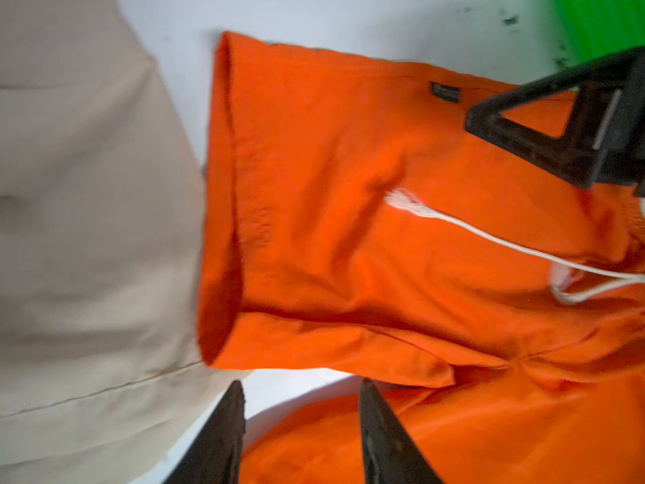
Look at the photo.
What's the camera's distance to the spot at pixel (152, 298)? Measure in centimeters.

Approx. 17.3 cm.

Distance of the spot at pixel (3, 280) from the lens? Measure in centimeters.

Approx. 14.5 cm.

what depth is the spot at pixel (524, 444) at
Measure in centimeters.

Approx. 26.6 cm.

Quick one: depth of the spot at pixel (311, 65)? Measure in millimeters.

Approx. 241 mm.

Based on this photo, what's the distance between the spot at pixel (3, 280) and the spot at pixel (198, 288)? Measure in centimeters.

Approx. 10.9 cm.

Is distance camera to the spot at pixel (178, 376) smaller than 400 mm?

Yes.

